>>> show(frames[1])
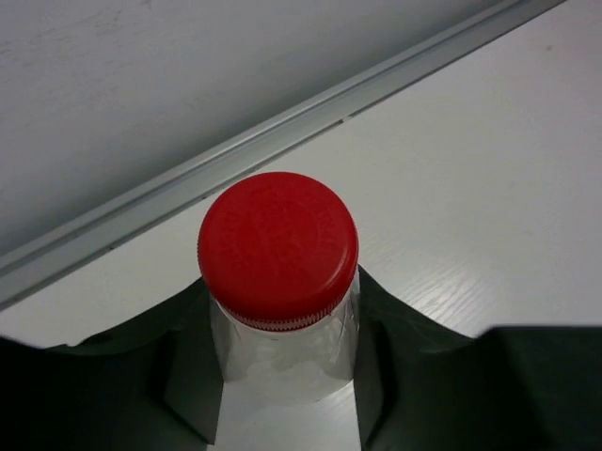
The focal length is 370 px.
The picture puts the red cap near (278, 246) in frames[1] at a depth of 3.3 inches.
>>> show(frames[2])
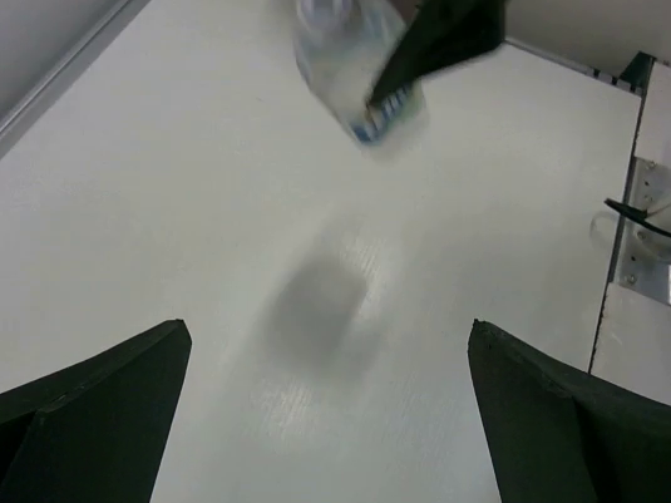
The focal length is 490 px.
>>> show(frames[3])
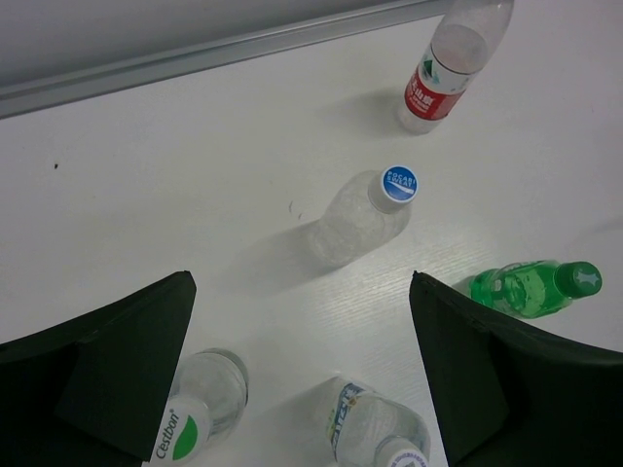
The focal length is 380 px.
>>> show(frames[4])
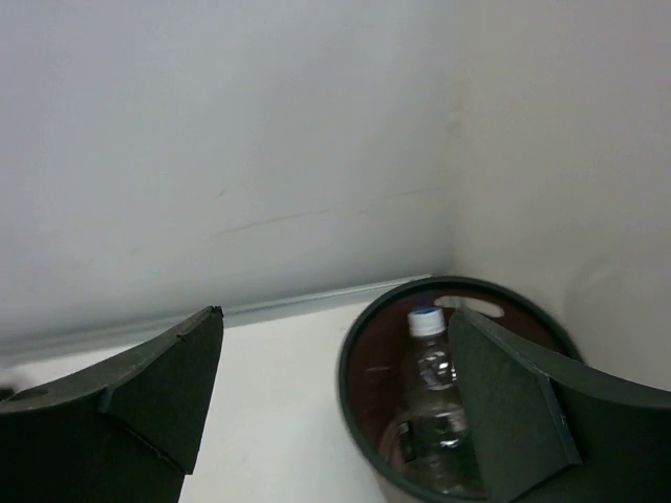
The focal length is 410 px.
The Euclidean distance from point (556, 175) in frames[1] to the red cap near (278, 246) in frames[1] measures 14.0 inches.
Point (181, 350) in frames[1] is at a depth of 3.2 inches.
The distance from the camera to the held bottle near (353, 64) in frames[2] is 10.6 inches.
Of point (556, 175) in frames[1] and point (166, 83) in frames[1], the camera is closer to point (166, 83) in frames[1].
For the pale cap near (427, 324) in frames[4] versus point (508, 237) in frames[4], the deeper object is point (508, 237) in frames[4].
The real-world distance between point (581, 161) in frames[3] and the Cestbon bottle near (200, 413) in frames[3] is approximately 22.9 inches.
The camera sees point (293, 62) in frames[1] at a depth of 13.7 inches.
